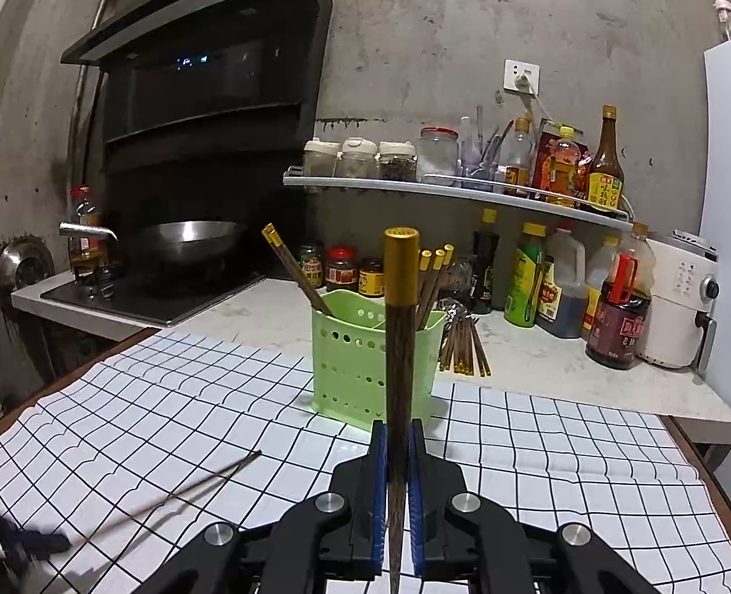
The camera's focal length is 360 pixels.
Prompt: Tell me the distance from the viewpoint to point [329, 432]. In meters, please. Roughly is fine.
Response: Roughly 0.38m

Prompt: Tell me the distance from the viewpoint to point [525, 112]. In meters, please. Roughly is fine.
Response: Roughly 0.73m

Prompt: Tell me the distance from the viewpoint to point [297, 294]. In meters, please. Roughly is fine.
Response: Roughly 0.90m

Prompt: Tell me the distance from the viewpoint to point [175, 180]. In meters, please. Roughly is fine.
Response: Roughly 1.00m

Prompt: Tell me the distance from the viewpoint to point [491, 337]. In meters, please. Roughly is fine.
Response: Roughly 0.70m

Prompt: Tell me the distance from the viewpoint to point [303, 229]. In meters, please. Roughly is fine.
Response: Roughly 0.95m

